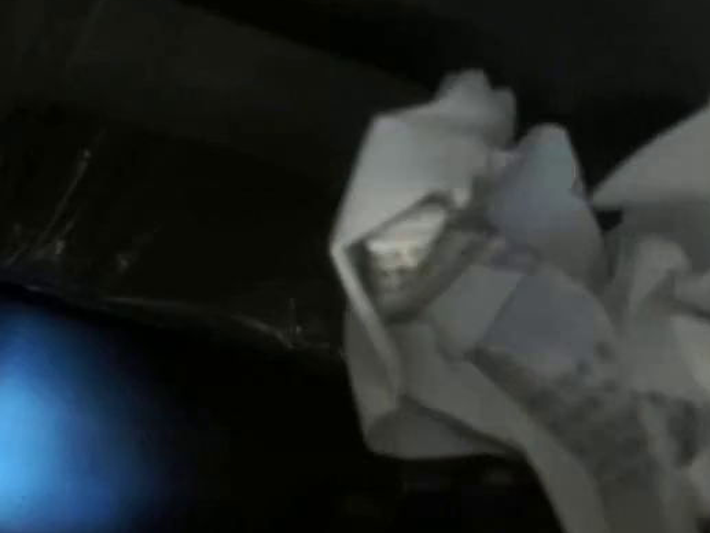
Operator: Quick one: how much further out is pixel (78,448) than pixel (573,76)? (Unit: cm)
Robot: 48.9 cm
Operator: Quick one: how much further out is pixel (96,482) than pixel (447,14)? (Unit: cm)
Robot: 49.4 cm
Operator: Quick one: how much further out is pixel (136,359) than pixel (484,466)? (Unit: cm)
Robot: 49.9 cm
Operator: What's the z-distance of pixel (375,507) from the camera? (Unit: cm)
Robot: 13.4 cm
